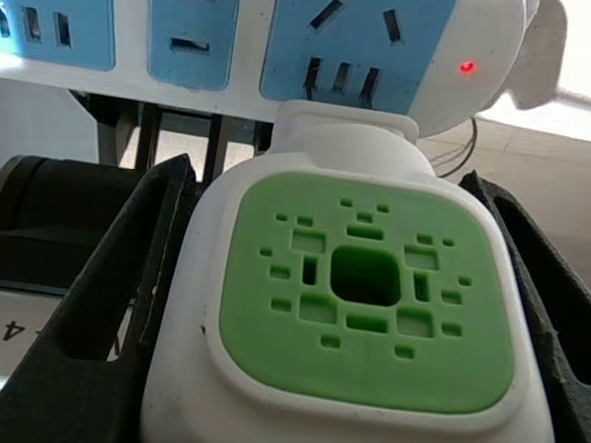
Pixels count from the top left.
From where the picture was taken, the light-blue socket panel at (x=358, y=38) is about 12 cm away.
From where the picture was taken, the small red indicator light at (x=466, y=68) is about 12 cm away.
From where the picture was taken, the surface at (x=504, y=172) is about 128 cm away.
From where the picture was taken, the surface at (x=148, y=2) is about 11 cm away.
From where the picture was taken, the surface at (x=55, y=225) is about 38 cm away.
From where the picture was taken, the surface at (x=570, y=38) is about 17 cm away.
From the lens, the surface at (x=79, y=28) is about 12 cm away.
